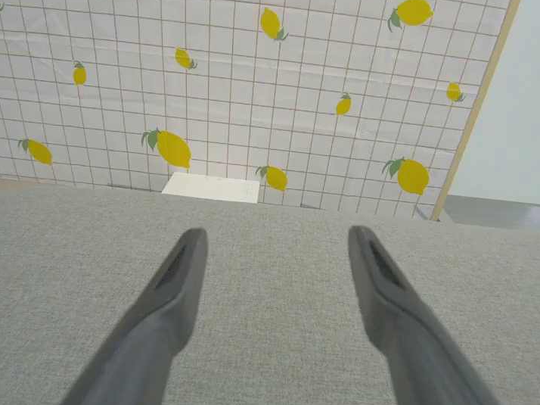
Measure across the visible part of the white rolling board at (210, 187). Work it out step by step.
Physical span ≈ 22.0 cm
Edges: (167, 182), (257, 193)
Apparent span = sqrt((257 - 167)^2 + (193 - 182)^2) = 91 px
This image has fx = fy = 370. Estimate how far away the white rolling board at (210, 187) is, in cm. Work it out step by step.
Depth = focal length * physical span / apparent span = 370 * 22.0 / 91 = 89.5 cm
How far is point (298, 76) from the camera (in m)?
0.801
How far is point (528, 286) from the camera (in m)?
0.322
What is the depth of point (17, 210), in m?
0.377
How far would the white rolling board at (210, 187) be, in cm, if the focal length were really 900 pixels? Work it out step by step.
Depth = focal length * physical span / apparent span = 900 * 22.0 / 91 = 217.6 cm
